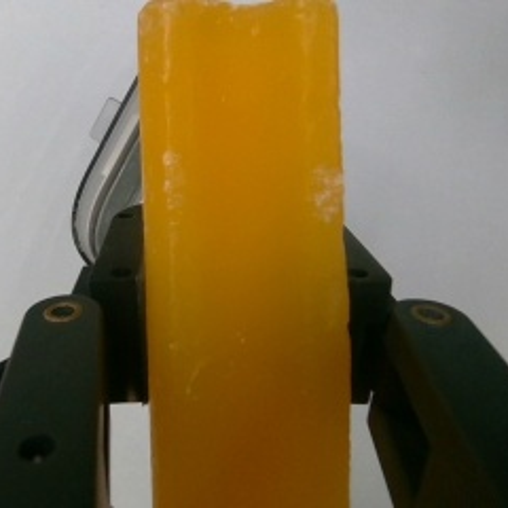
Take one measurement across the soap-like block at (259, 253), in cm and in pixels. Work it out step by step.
True size ≈ 3.4 cm
Endpoints: (146, 256), (343, 251)
Apparent size = √((343 − 146)² + (256 − 251)²) = 197 px
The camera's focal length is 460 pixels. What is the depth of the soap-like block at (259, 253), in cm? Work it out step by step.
Depth = focal length × true size ÷ apparent size = 460 × 3.4 ÷ 197 = 7.9 cm
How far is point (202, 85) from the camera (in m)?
0.08
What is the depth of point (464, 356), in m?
0.07
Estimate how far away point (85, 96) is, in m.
0.28
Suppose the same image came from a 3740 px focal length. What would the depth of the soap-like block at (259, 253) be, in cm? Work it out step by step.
Depth = focal length × true size ÷ apparent size = 3740 × 3.4 ÷ 197 = 64.5 cm
